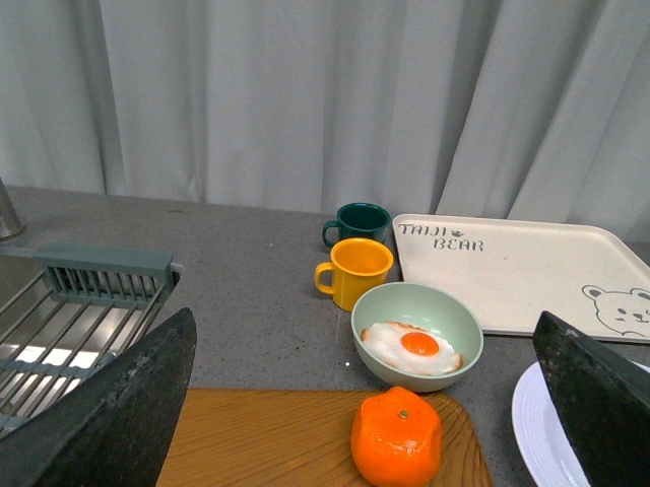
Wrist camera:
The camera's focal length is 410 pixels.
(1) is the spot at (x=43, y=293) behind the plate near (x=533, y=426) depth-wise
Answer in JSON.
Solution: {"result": true}
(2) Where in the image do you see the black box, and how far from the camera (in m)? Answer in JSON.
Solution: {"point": null, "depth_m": null}
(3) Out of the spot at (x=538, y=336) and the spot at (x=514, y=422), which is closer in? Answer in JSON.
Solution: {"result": "spot at (x=538, y=336)"}
